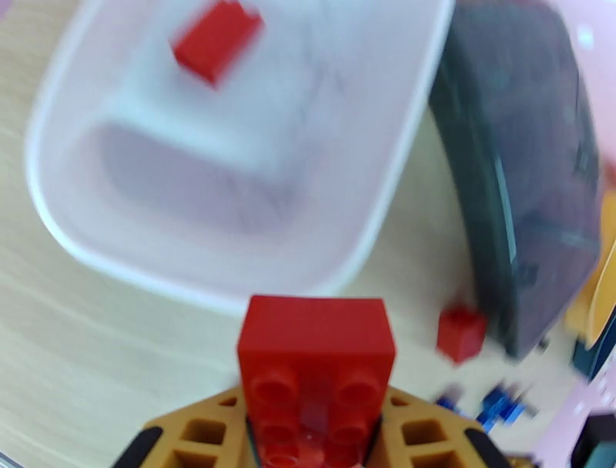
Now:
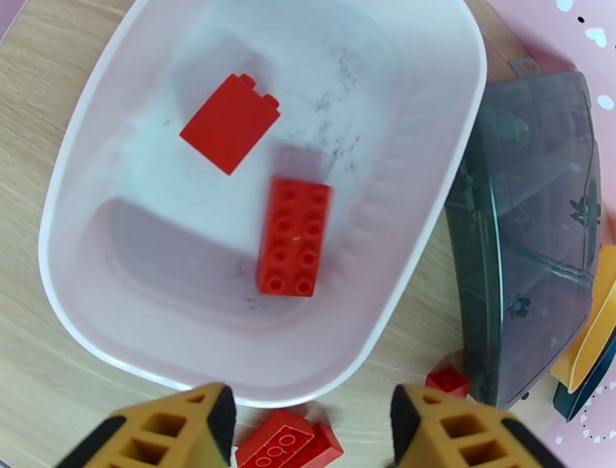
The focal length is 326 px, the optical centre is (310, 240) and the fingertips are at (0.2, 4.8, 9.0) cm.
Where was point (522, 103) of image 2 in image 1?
[501, 32]
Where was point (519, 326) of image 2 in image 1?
[531, 250]
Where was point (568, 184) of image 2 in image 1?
[560, 127]
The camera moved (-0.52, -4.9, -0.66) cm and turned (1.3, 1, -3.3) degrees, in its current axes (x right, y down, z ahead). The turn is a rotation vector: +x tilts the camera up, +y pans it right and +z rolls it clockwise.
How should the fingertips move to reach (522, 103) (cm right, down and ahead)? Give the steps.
Match in image 1: (501, 32)
Lens distortion: too large to triangulate
Depth ≈ 16.0 cm
Right of the camera ≈ 13.8 cm
Down from the camera ≈ -9.0 cm
Offset = (right, down, depth) − fingertips = (13.8, -9.0, 16.0) − (0.2, 4.8, 9.0) = (13.6, -13.8, 7.0) cm
Would closing now pinch that exact spot? no
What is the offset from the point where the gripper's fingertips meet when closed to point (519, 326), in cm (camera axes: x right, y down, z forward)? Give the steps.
Match in image 1: (531, 250)
Lens distortion: too large to triangulate
Depth ≈ 21.0 cm
Right of the camera ≈ 16.7 cm
Down from the camera ≈ 6.9 cm
Offset = (right, down, depth) − fingertips = (16.7, 6.9, 21.0) − (0.2, 4.8, 9.0) = (16.5, 2.1, 12.0) cm
Would closing now pinch that exact spot? no
